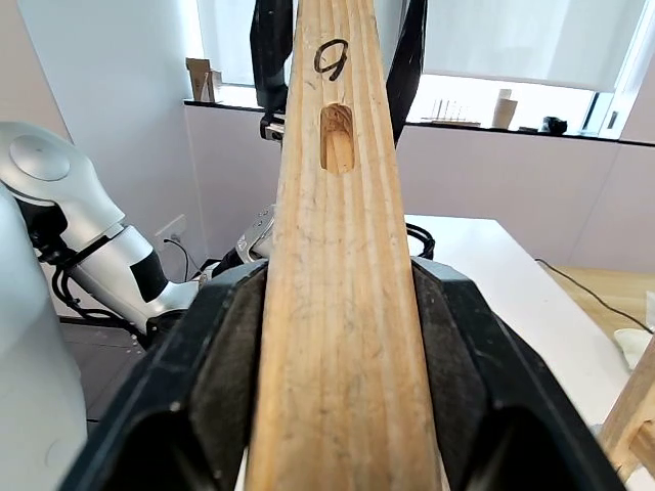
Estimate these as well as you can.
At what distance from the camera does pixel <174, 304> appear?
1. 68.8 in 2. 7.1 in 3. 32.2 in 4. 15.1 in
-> 4
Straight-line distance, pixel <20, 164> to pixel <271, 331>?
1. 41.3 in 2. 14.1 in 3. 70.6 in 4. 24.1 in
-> 2
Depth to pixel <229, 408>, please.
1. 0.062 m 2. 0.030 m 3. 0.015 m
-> 1
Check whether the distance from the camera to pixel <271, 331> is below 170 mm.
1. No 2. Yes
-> 2
